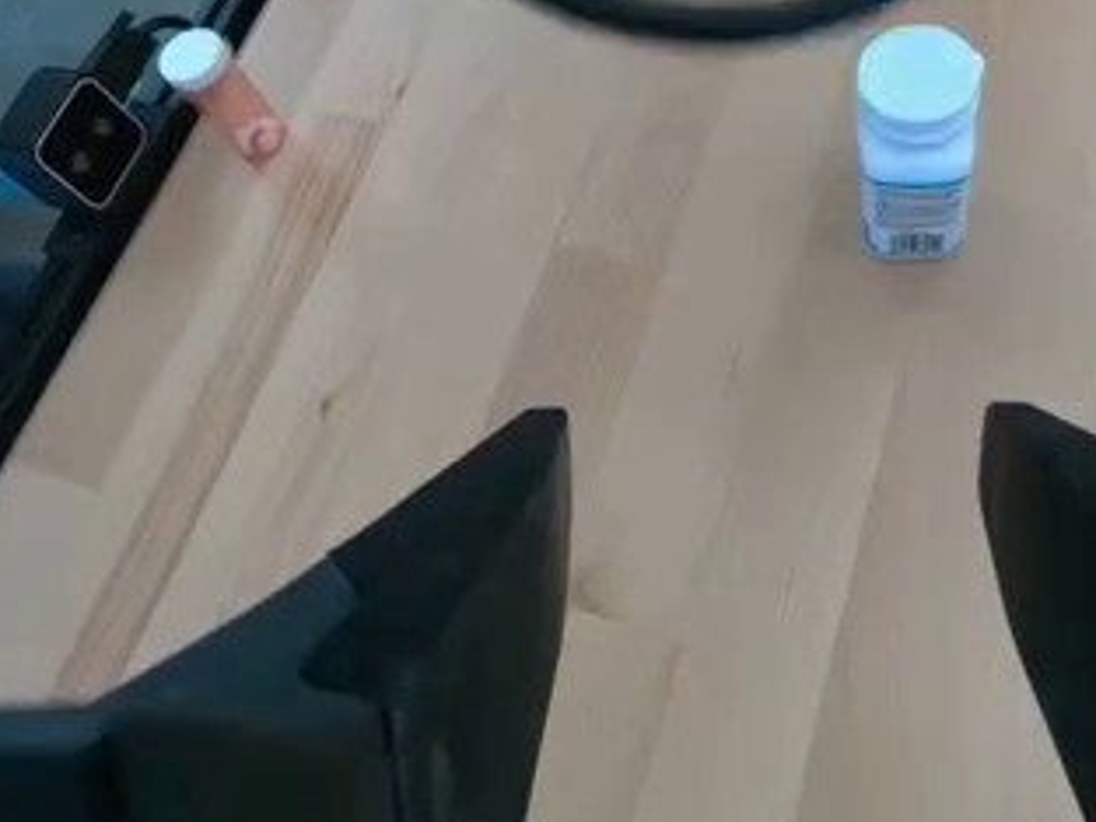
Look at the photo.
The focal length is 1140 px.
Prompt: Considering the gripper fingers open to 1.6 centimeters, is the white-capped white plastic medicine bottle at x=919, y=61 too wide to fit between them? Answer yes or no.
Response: yes

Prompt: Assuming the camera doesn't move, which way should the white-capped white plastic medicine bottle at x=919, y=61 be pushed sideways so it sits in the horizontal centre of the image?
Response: left

